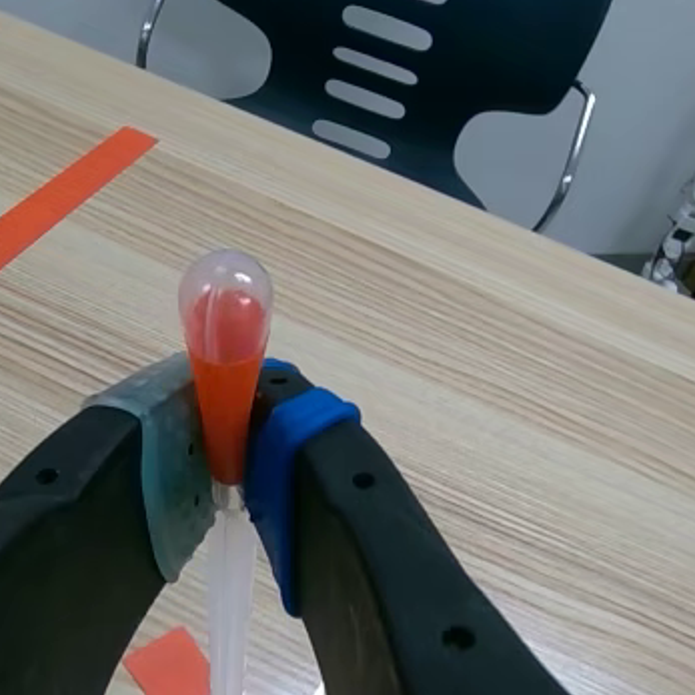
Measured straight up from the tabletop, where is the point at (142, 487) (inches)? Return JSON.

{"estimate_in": 5.1}

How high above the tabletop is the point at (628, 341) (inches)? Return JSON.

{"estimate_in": 0.0}

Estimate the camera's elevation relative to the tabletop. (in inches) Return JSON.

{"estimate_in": 8.2}

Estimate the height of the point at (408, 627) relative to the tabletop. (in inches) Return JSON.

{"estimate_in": 6.0}

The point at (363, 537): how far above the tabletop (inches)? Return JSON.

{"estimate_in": 5.8}

